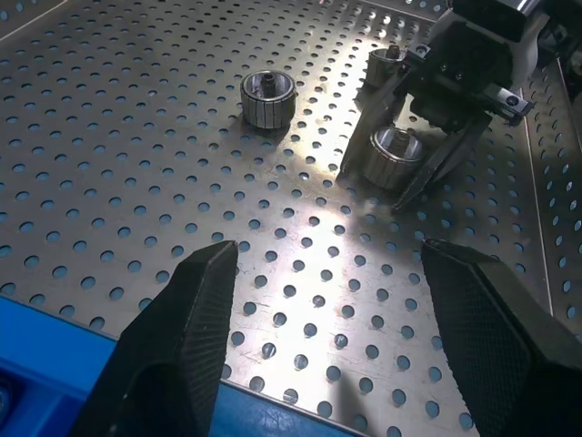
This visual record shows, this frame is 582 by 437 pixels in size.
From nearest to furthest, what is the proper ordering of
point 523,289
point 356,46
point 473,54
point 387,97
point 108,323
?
1. point 523,289
2. point 108,323
3. point 473,54
4. point 387,97
5. point 356,46

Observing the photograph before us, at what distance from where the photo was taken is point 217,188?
20.8 cm

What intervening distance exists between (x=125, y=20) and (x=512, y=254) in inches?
13.26

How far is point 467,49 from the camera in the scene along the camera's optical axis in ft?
0.624

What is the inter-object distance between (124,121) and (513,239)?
25.2 centimetres

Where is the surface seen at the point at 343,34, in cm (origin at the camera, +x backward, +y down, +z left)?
(-32.5, -17.3, -4.7)

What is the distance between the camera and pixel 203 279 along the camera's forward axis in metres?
0.076

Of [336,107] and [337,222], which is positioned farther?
[336,107]

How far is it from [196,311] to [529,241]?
0.704 ft

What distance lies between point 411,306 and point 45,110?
0.250 metres

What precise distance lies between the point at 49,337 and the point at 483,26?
21.5 cm

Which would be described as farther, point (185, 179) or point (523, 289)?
point (185, 179)

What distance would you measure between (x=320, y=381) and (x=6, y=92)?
0.860ft

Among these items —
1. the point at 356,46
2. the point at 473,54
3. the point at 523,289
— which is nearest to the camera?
the point at 523,289

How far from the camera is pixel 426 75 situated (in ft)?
0.684

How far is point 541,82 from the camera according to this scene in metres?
0.296

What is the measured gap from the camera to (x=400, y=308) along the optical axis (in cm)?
17.7

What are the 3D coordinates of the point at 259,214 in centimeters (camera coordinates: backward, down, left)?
(-19.9, -0.4, 1.8)

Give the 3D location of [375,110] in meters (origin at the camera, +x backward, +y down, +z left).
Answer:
(-0.216, -0.068, -0.050)

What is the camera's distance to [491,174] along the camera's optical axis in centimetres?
24.5

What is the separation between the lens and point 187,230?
0.619 ft

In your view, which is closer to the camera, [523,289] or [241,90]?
[523,289]

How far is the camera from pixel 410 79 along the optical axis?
21.8 cm
